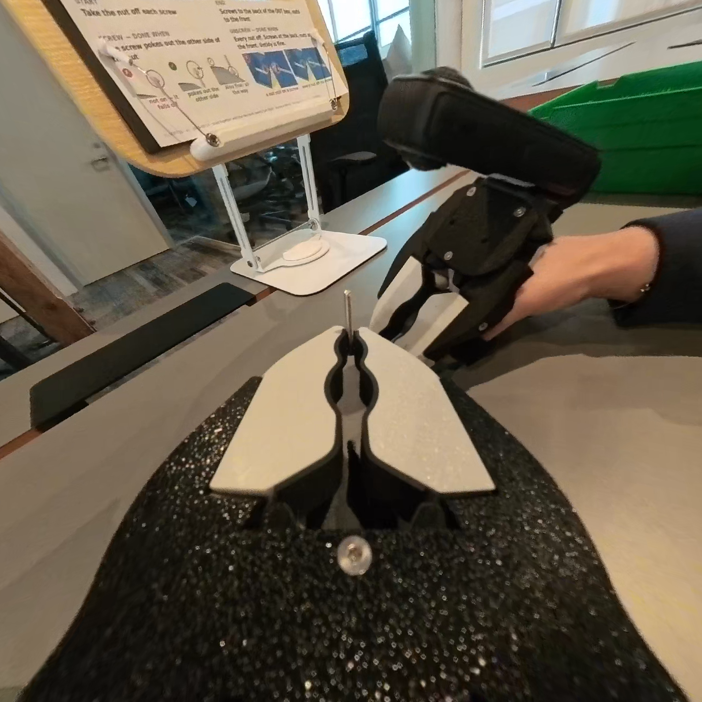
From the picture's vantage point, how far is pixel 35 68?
2.292 m

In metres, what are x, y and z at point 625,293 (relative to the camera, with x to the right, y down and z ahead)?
(0.185, -0.039, 0.199)

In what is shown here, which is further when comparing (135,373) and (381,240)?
(381,240)

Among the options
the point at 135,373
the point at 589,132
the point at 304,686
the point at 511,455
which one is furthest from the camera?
the point at 589,132

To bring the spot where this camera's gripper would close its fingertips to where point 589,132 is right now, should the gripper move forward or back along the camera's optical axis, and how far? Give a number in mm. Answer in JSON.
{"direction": "forward", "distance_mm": 219}

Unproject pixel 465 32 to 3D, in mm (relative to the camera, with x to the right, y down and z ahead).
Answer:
(1254, -3486, 3222)

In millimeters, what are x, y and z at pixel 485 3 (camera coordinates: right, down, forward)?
(1393, -3590, 3045)

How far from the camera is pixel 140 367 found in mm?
332

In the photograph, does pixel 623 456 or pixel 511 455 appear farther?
pixel 623 456

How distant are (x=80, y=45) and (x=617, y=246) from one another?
0.420m

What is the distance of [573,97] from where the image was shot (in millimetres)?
454

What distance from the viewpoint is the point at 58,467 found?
235 millimetres

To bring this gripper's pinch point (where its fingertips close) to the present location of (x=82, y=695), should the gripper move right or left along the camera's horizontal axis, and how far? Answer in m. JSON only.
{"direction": "left", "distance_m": 0.034}

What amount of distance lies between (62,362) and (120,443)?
22.0 cm

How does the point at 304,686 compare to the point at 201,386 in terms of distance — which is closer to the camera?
the point at 304,686

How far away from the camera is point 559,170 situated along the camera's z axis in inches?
5.67

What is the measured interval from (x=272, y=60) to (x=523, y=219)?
37.1 cm

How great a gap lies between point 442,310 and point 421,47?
4.623 m

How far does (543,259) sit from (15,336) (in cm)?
355.2

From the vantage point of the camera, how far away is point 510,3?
9.597ft

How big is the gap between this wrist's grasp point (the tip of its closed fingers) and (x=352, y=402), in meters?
0.090

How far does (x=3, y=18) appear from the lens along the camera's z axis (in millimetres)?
2114

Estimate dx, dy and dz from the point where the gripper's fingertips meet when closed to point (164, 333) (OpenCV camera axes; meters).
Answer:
(-0.233, -0.013, 0.224)

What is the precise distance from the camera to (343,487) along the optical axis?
0.571 feet

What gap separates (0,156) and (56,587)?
3.764 m

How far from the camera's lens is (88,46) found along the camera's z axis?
0.233 metres

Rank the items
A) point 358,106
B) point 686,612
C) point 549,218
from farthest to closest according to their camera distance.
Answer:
point 358,106 → point 549,218 → point 686,612
